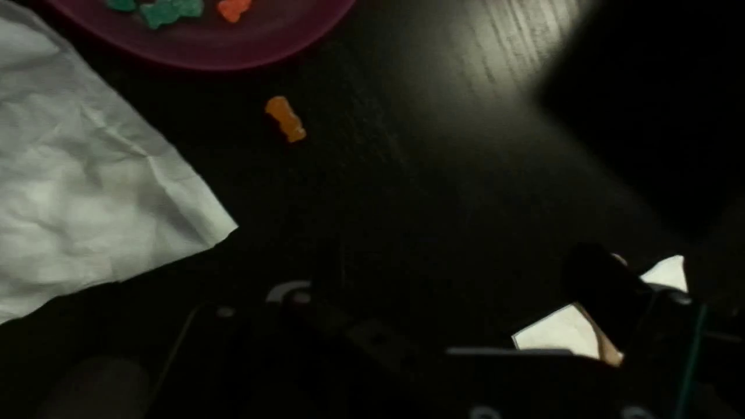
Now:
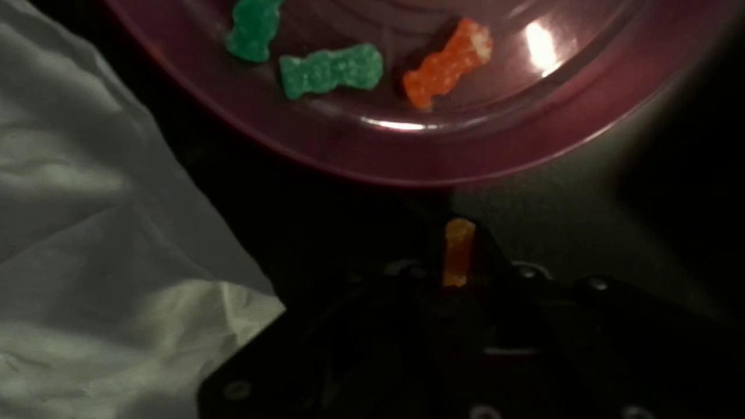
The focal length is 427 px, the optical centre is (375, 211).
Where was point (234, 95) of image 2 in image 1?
[116, 30]
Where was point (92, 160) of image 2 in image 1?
[53, 87]
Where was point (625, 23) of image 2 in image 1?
out of view
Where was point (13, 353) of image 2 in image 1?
[37, 222]
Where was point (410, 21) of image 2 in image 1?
out of view
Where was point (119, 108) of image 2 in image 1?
[56, 49]
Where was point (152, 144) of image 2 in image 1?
[77, 64]
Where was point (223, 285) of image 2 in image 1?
[148, 156]
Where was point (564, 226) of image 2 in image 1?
[369, 91]
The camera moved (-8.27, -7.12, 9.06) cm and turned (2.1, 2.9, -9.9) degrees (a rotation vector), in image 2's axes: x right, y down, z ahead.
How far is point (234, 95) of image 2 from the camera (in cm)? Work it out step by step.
Match in image 1: (116, 30)
Lens distortion: small
Corrected for the turn = (116, 30) rotated by (-2.1, -2.9, 9.9) degrees = (125, -1)
Shift in x = 125 - 234 = -109 px
Pixels from centre = 125 - 375 = -250 px
Depth = (focal length × move right - pixels from centre × move ahead) / shift = (427 × (-8.27) - (-250) × 9.06) / (-109) = (-3531.29 - (-2265)) / (-109) = -1266.29 / (-109) = 11.6 cm
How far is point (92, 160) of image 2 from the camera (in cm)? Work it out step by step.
Match in image 1: (53, 87)
Lens distortion: small
Corrected for the turn = (53, 87) rotated by (-2.1, -2.9, 9.9) degrees = (48, 43)
Shift in y = 43 - 160 = -117 px
Pixels from centre = 43 - 211 = -168 px
Depth = (focal length × move down - pixels from centre × move ahead) / shift = (427 × (-7.12) - (-168) × 9.06) / (-117) = (-3040.24 - (-1522.08)) / (-117) = -1518.16 / (-117) = 13.0 cm
